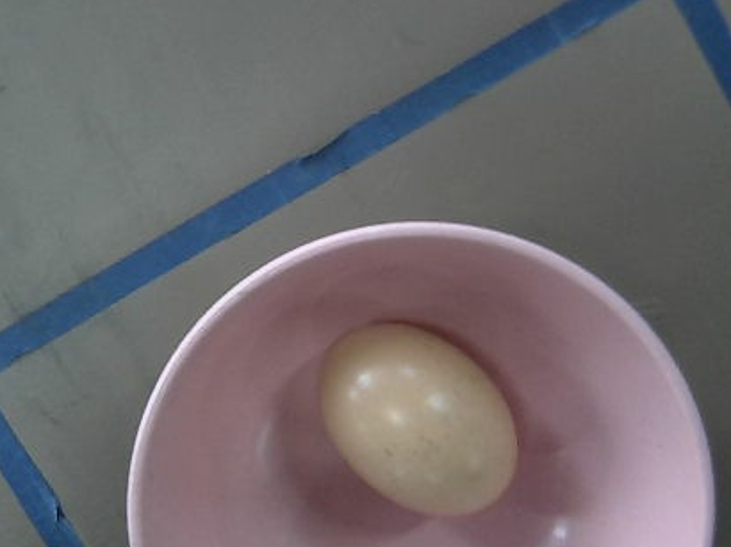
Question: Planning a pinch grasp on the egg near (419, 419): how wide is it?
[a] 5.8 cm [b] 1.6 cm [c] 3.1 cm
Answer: a

